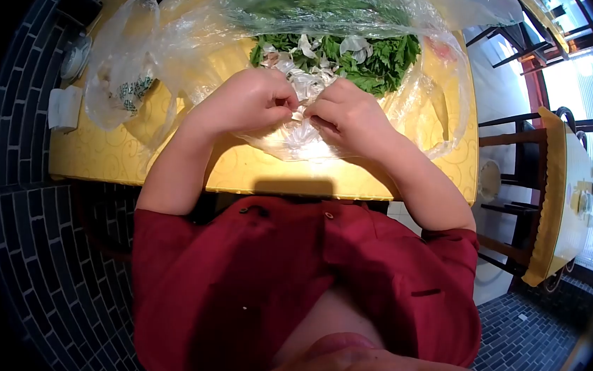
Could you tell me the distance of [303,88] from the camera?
284 mm

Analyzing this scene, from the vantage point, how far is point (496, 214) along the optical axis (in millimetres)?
1063

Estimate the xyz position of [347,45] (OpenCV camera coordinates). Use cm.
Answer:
(6.9, -19.6, 25.1)

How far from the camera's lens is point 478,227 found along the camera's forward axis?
1.07 m

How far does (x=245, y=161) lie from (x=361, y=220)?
19.4cm

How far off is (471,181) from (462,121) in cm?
13.5

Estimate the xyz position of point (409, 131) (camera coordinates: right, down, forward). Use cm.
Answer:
(18.8, -9.0, 31.7)

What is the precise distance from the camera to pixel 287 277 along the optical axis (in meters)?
0.18

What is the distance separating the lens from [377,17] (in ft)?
0.64

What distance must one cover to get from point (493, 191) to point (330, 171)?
3.782ft

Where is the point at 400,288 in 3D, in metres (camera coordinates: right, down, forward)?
(0.096, 0.098, 0.170)

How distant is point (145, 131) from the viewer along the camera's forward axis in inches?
12.64

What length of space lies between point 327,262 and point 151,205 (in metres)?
0.25

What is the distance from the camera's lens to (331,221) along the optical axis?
26.2 centimetres

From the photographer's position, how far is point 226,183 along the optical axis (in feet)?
1.08

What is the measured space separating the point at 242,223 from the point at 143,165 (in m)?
0.25

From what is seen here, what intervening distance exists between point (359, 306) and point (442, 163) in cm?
30.1

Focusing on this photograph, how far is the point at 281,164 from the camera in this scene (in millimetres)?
331
